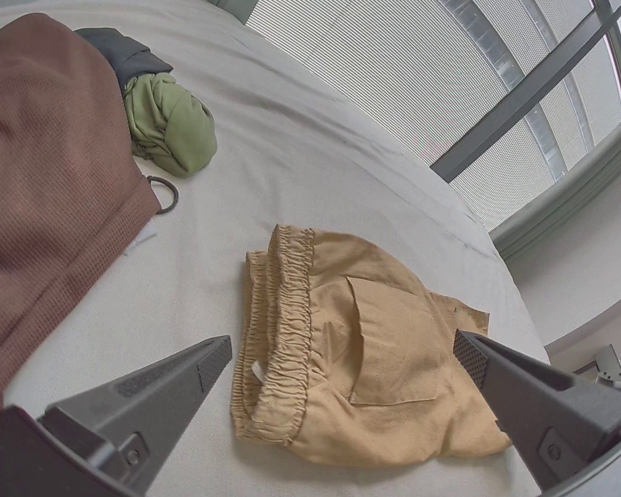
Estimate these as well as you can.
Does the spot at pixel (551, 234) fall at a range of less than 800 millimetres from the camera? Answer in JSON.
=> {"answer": false}
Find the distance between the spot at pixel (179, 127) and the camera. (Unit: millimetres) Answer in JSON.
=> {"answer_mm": 201}
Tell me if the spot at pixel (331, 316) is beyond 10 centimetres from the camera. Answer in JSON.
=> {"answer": true}
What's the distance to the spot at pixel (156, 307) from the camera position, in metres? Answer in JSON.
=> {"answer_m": 0.154}
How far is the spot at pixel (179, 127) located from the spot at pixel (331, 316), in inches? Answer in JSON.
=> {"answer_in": 8.8}
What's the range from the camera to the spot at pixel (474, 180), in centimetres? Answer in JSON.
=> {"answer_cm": 126.9}
